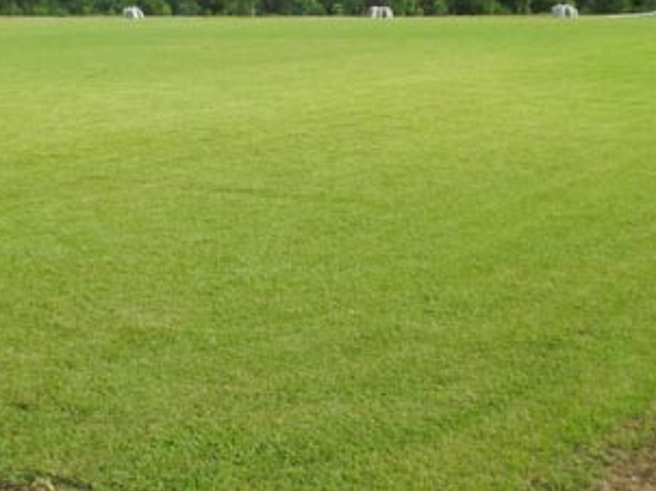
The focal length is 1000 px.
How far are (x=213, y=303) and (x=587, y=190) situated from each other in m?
3.97

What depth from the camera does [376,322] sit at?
528 centimetres

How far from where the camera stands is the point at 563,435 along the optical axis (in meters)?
4.08

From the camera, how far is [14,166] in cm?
933

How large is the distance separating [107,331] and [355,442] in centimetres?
172

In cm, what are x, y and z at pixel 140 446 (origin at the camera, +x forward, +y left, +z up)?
(392, 74, -78)

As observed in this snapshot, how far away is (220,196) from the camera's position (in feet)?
26.6

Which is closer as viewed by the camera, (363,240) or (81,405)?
(81,405)

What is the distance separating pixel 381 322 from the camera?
528 cm

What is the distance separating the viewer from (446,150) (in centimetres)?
1011

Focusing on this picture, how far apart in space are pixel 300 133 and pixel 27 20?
127ft

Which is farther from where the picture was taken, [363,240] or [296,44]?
[296,44]

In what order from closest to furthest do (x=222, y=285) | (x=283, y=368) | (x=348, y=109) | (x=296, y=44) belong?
(x=283, y=368) < (x=222, y=285) < (x=348, y=109) < (x=296, y=44)

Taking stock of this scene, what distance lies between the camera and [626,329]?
5.24 meters

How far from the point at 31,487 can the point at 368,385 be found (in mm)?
1554

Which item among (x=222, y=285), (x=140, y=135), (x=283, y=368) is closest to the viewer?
(x=283, y=368)

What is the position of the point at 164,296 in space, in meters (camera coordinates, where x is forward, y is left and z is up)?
(5.65, 0.93, -0.29)

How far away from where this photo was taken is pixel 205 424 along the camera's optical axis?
4.10 meters

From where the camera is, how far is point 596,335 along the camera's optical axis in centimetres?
515

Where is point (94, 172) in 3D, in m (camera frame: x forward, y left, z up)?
(9.09, 2.15, 0.67)

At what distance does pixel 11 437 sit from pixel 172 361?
965 millimetres

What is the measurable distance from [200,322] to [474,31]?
28734mm

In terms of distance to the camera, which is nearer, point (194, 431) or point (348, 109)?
point (194, 431)
